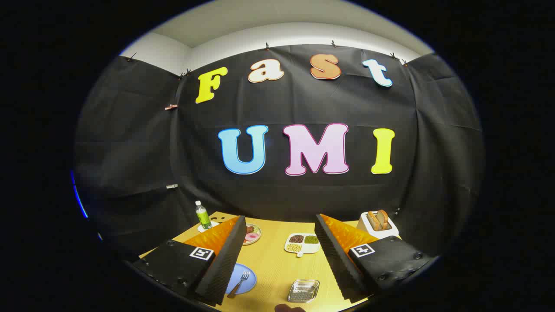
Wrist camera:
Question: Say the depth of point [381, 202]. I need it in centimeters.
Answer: Point [381, 202] sits about 71.4 cm away.

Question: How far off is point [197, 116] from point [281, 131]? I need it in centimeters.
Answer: About 67.2 cm, straight-line.

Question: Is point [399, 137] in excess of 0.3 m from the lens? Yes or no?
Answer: Yes

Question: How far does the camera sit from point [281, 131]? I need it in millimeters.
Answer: Roughly 793 mm.

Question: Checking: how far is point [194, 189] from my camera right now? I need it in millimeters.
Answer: Approximately 971 mm.

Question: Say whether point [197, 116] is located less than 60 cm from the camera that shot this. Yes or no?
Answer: No

